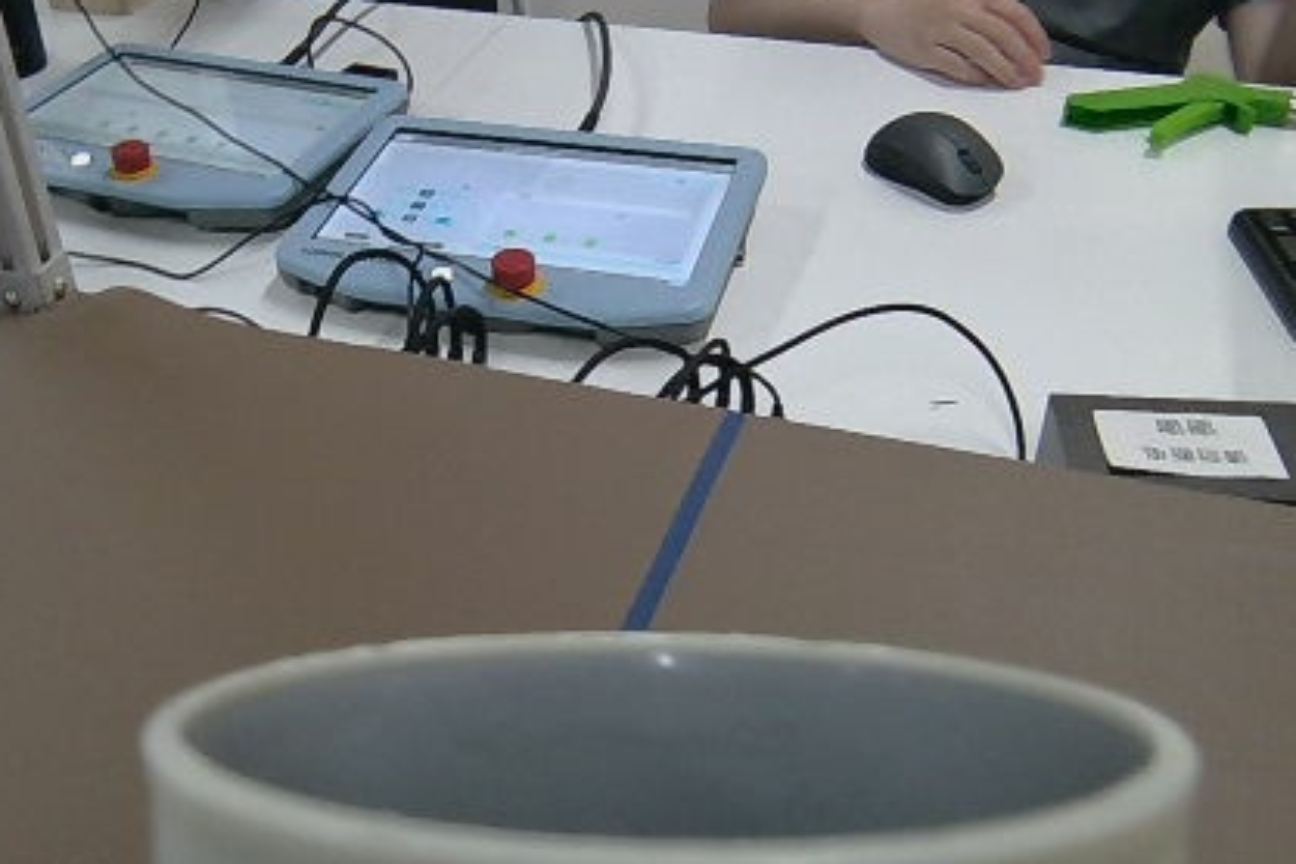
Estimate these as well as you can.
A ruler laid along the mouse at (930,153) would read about nine centimetres.
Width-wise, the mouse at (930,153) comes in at six centimetres.
